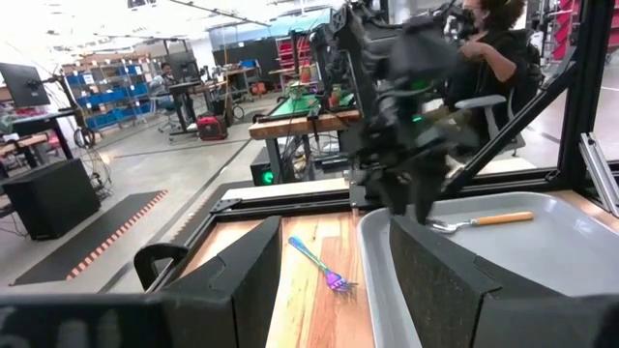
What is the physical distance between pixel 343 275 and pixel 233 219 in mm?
318

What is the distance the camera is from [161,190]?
3.439 meters

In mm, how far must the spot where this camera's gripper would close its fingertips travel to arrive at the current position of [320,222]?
535

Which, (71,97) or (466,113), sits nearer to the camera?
(466,113)

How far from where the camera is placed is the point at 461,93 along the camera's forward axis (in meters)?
1.831

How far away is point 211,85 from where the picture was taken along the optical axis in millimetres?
5076

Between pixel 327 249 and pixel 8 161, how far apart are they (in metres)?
3.999

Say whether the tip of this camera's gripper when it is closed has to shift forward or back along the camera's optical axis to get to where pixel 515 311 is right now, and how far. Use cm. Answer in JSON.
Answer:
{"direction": "back", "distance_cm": 5.8}

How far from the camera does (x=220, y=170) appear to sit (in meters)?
3.747

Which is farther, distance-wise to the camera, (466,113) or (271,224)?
(466,113)

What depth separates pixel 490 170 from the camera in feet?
2.306

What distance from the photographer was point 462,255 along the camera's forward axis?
0.075 m

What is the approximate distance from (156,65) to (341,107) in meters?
4.588

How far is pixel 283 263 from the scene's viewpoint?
53.6 centimetres

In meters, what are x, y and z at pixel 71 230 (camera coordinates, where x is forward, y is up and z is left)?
(2.841, -0.496, 2.208)

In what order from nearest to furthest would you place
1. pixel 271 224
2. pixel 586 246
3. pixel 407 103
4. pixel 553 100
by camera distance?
pixel 271 224
pixel 407 103
pixel 586 246
pixel 553 100

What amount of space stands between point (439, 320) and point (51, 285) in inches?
108.37

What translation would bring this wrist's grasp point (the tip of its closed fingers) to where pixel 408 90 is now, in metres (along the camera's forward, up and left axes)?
(0.267, 0.123, -0.107)

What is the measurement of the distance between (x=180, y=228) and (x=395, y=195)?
2.480m

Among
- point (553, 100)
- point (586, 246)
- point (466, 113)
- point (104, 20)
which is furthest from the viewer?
point (104, 20)

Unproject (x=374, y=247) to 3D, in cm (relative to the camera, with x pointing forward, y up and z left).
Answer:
(52.6, -12.0, -10.6)

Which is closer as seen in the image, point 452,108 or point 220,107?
point 452,108

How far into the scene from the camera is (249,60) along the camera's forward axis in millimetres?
5163

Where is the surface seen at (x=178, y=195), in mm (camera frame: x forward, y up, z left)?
(3208, -197, 1370)

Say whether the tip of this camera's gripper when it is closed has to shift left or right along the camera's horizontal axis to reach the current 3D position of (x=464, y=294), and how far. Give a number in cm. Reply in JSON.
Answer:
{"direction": "right", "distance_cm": 2.2}

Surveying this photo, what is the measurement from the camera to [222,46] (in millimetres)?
5070

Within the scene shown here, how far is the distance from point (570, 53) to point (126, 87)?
5.809 m
